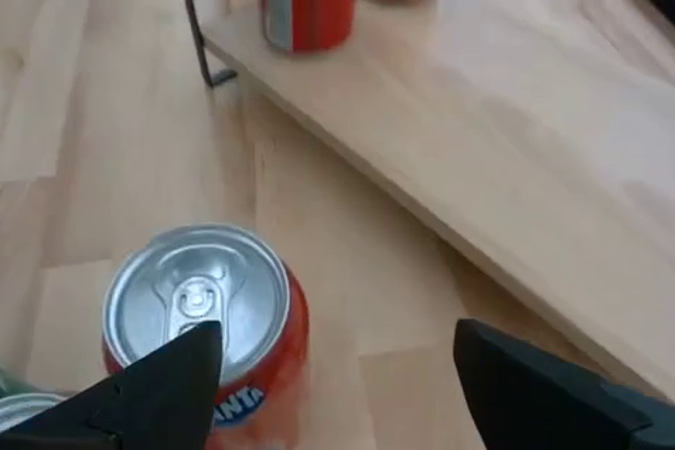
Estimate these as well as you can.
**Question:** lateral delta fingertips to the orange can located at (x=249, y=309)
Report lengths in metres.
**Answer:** Left 0.026 meters

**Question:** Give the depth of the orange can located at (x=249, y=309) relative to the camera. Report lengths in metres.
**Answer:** Approximately 0.131 meters

